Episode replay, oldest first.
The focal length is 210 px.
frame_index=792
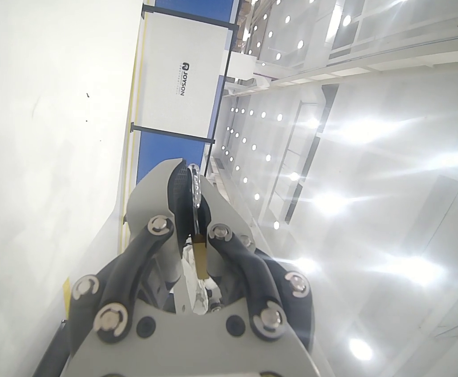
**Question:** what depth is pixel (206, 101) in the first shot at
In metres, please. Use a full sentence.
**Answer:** Judging by eye, pixel (206, 101) in the first shot is 2.82 meters from the camera.

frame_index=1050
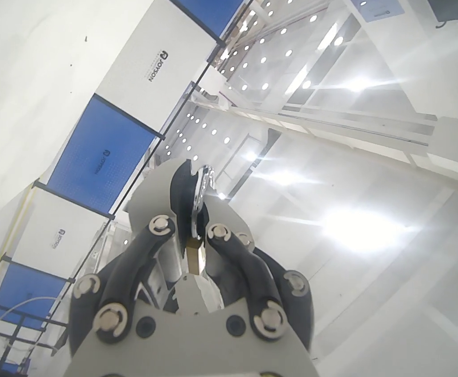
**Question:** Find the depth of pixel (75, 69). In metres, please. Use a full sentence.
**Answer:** Pixel (75, 69) is at a depth of 0.26 meters.

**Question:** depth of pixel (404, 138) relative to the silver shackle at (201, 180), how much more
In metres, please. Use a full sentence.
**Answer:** With the silver shackle at (201, 180) set to zero depth, pixel (404, 138) sits at 4.15 meters.

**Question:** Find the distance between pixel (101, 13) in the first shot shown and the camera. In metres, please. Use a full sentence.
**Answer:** Pixel (101, 13) in the first shot shown has a depth from the camera of 0.26 meters.

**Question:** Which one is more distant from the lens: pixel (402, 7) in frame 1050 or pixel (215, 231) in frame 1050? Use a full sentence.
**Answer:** Of pixel (402, 7) in frame 1050 and pixel (215, 231) in frame 1050, the more remote from the camera is pixel (402, 7) in frame 1050.

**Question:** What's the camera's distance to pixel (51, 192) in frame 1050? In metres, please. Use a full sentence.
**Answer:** The distance from the camera to pixel (51, 192) in frame 1050 comes out to 2.83 meters.

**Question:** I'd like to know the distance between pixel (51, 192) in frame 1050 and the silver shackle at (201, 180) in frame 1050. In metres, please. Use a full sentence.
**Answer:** In the real scene, pixel (51, 192) in frame 1050 and the silver shackle at (201, 180) in frame 1050 are separated by 3.79 meters, point to point.

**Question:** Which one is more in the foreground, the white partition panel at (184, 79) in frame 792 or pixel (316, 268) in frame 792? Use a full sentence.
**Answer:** From the camera's viewpoint, the closer of the white partition panel at (184, 79) in frame 792 and pixel (316, 268) in frame 792 is the white partition panel at (184, 79) in frame 792.

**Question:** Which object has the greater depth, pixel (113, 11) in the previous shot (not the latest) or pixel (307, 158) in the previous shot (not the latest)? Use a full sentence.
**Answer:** Of pixel (113, 11) in the previous shot (not the latest) and pixel (307, 158) in the previous shot (not the latest), the one with the larger depth is pixel (307, 158) in the previous shot (not the latest).

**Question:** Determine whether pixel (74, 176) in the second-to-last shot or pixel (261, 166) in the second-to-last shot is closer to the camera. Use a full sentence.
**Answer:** Of the two, pixel (74, 176) in the second-to-last shot and pixel (261, 166) in the second-to-last shot, the one nearest the camera is pixel (74, 176) in the second-to-last shot.

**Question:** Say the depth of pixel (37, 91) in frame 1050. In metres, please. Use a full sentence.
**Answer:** Seen from the camera, pixel (37, 91) in frame 1050 lies at a depth of 0.20 meters.

